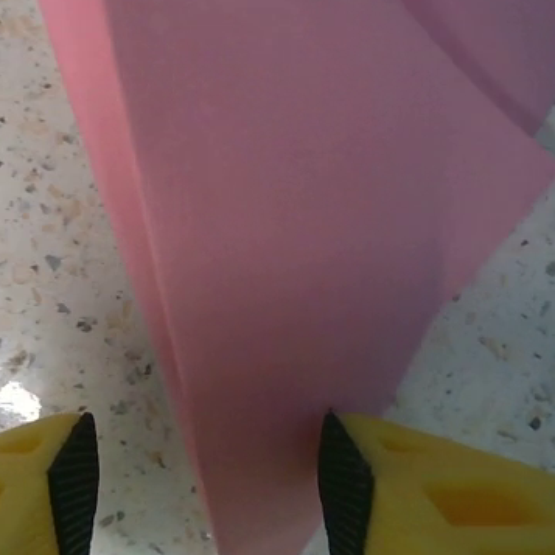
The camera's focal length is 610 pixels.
The distance separating the pink sheet at (307, 173) from the fingertips is 4.7cm.
